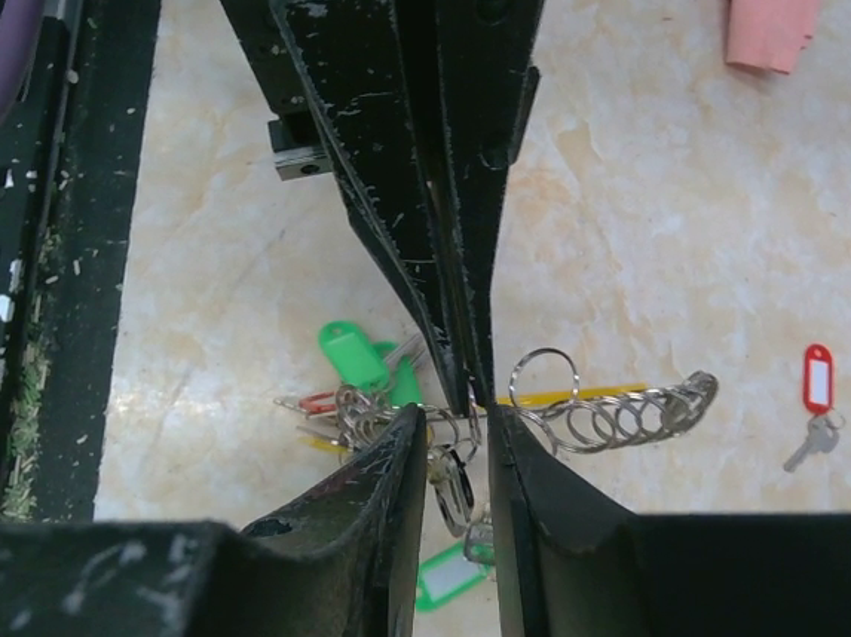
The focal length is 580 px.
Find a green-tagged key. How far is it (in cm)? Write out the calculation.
Pixel: (348, 348)
Opposite edges: (329, 324), (377, 388)
Apparent size = √((377 - 329)² + (388 - 324)²) = 80 px
Real size ≈ 4.1 cm
Distance from the camera = focal length · real size / apparent size = 580 · 4.1 / 80 = 29.7 cm
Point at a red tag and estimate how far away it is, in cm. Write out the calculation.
Pixel: (820, 368)
Opposite edges: (818, 345), (818, 413)
Apparent size = 413 - 345 = 68 px
Real size ≈ 4.8 cm
Distance from the camera = focal length · real size / apparent size = 580 · 4.8 / 68 = 40.9 cm
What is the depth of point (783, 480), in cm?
37.3
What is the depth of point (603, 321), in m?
0.351
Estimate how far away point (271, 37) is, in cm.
12.0
